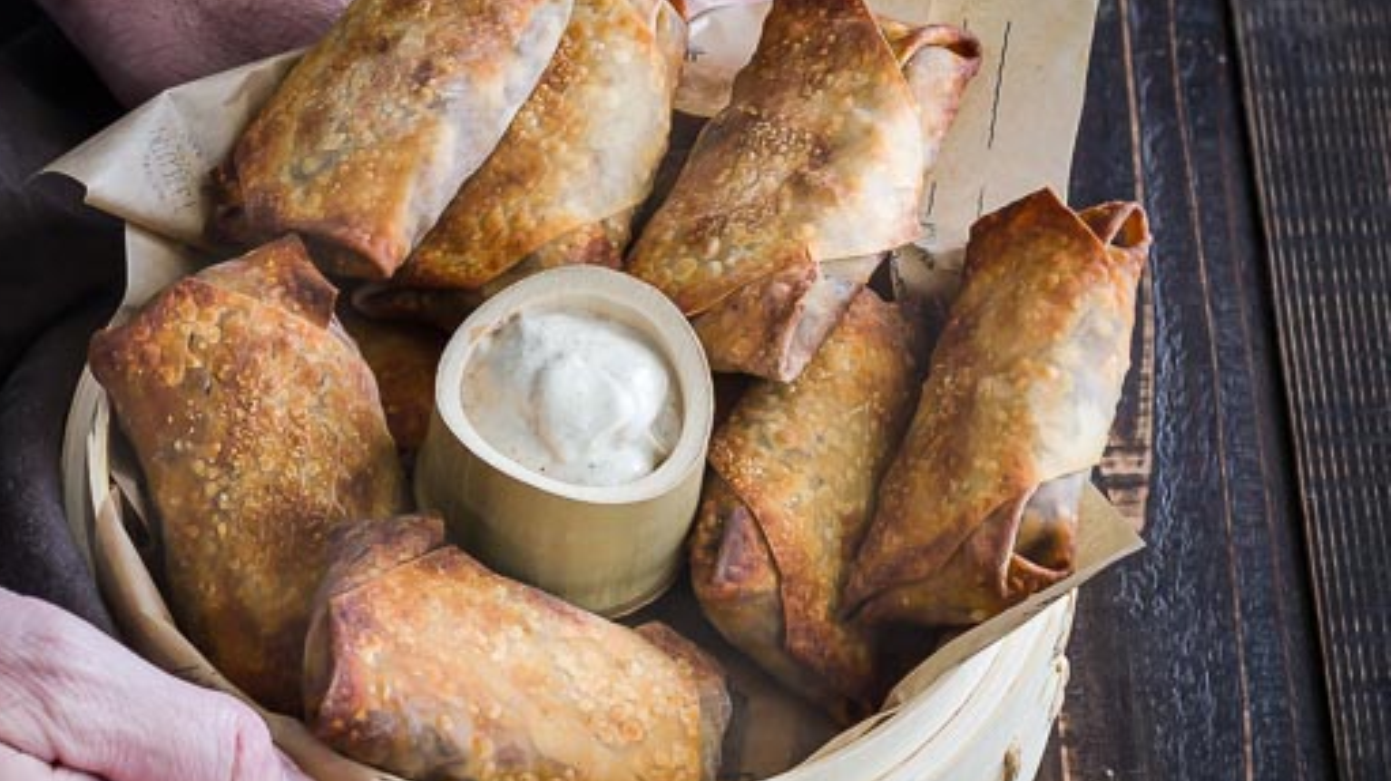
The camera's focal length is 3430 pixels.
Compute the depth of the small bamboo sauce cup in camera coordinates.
About 69.8 centimetres.
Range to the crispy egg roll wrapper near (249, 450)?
About 72.0 centimetres.
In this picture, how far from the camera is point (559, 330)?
About 71.4 centimetres.
